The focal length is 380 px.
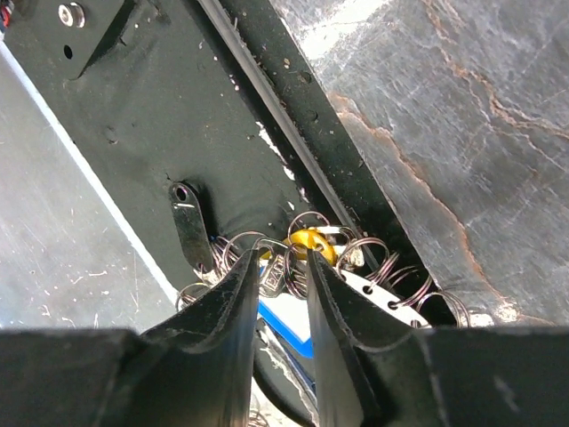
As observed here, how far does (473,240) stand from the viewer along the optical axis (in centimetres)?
13.0

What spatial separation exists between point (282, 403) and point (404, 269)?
11.7 centimetres

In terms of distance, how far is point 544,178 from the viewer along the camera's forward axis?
0.366ft

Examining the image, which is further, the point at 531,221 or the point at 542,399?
the point at 531,221

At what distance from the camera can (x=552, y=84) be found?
0.101 meters

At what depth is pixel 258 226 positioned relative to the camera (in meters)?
0.175

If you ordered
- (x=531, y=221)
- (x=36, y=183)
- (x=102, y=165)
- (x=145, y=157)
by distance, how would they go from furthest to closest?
(x=36, y=183) → (x=102, y=165) → (x=145, y=157) → (x=531, y=221)

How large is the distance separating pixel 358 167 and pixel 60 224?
0.728ft

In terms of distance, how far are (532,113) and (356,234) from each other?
76 mm

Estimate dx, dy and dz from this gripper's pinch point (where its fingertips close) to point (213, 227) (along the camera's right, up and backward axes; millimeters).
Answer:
(-34, 11, -38)

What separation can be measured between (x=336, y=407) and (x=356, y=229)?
107 millimetres

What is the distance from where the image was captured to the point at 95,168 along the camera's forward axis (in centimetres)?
21.5

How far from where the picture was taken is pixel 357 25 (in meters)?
0.120

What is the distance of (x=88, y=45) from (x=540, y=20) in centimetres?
17.2

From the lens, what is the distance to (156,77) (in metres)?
0.167

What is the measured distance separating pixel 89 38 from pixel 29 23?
4.4 centimetres

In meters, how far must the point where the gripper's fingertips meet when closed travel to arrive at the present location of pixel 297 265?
0.015

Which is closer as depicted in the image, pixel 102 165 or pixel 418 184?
pixel 418 184

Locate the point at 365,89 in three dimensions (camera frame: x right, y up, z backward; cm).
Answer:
(2.7, 4.1, -12.7)

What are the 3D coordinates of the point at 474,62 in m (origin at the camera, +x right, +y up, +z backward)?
(0.054, 0.043, -0.108)

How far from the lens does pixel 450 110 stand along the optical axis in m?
0.117

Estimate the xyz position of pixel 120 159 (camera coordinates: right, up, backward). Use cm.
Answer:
(-8.5, 2.8, -20.0)

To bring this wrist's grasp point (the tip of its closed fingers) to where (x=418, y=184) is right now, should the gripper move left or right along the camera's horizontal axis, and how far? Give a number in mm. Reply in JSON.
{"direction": "right", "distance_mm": 47}

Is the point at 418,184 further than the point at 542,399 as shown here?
Yes

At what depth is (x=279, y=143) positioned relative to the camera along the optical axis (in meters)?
0.155

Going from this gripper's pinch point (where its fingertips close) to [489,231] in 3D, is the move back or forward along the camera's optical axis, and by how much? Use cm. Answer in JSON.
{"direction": "back", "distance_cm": 2.3}

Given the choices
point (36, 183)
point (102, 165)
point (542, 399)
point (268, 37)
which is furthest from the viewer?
point (36, 183)
